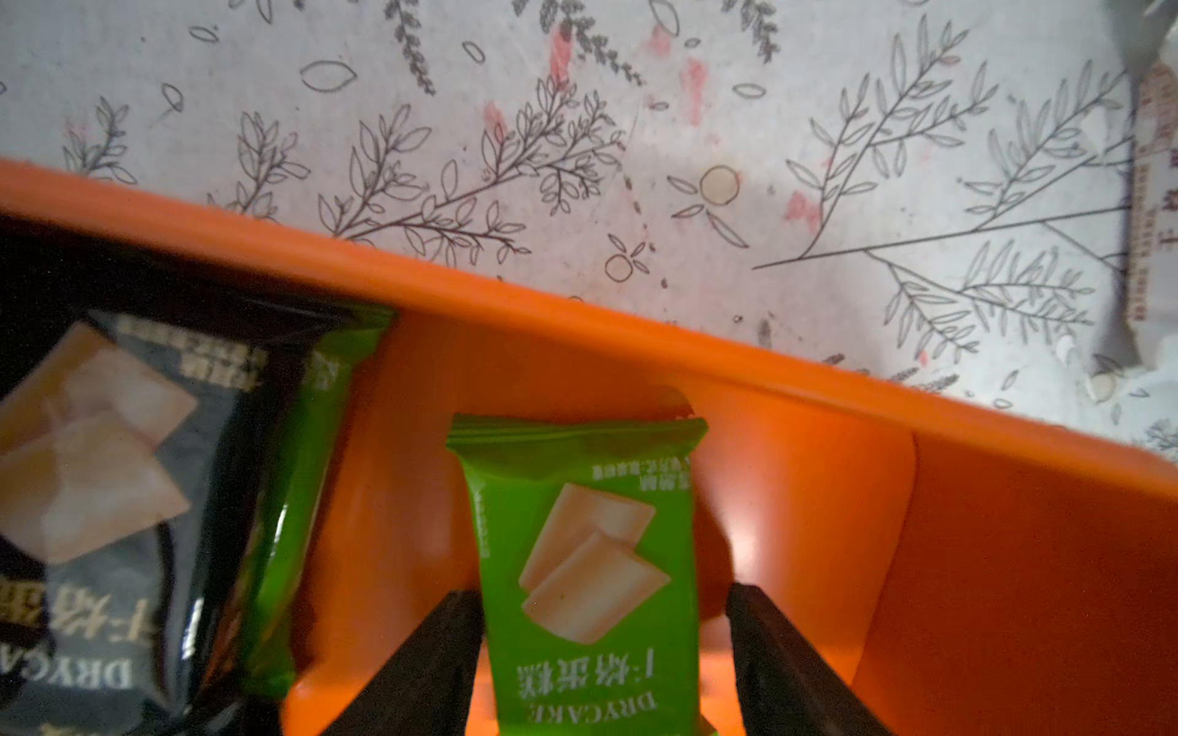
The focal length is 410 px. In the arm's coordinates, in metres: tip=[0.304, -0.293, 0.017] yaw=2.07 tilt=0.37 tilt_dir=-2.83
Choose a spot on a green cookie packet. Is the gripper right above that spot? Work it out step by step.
Green cookie packet: at (586, 560)
Where the gripper would land: (593, 602)
Offset right in the image: about -0.002 m
Offset up in the image: about 0.018 m
Image right, in the arm's axes = (cos(yaw), sin(yaw)) = (cos(2.07), sin(2.07)) = (-0.479, 0.878)
Image up, in the arm's axes = (-sin(yaw), cos(yaw)) = (-0.878, -0.479)
Move = offset right * image right + offset up * image up = -0.002 * (-0.479, 0.878) + 0.018 * (-0.878, -0.479) = (-0.015, -0.010) m
Target = tip + move = (0.304, -0.293) + (-0.015, -0.010) = (0.289, -0.303) m
Distance to move = sqrt((-0.015)^2 + (-0.010)^2) = 0.018 m
Lined up (within 0.02 m)? 0.018 < 0.02, so yes
